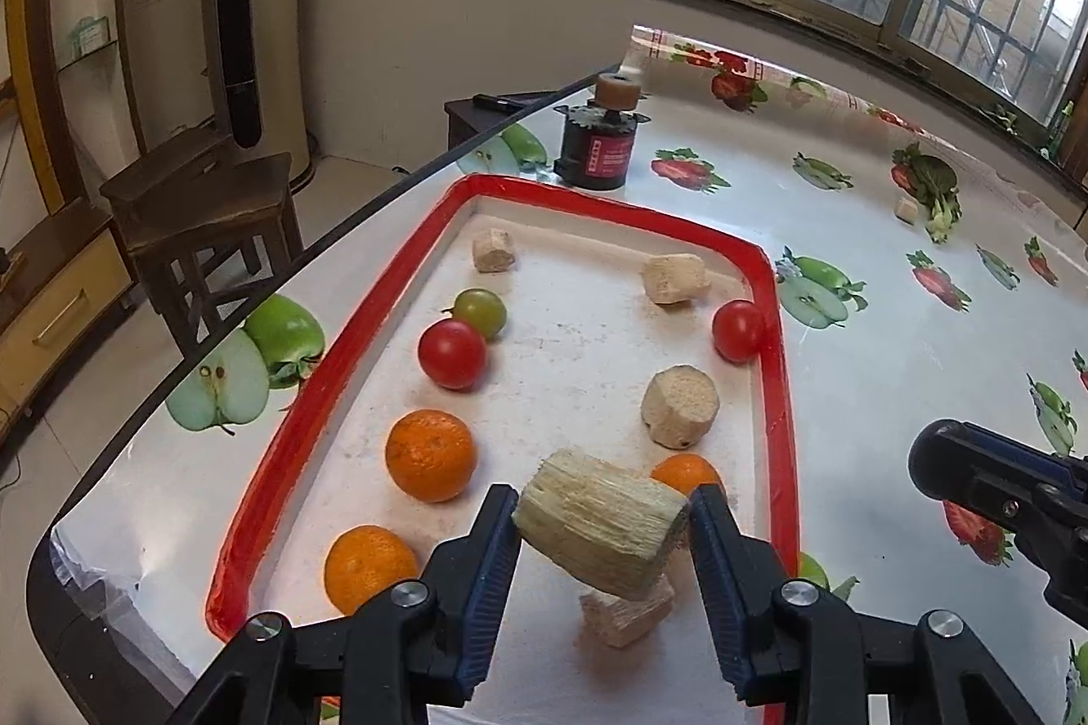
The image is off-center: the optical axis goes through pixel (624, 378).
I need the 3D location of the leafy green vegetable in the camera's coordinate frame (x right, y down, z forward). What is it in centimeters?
(43.5, -23.9, 53.0)
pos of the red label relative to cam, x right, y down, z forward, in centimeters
(-0.4, -17.0, 35.9)
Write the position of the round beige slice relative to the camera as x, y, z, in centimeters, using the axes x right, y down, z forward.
(3.3, 1.7, 21.4)
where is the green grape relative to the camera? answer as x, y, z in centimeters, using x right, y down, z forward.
(-6.0, -2.8, 24.1)
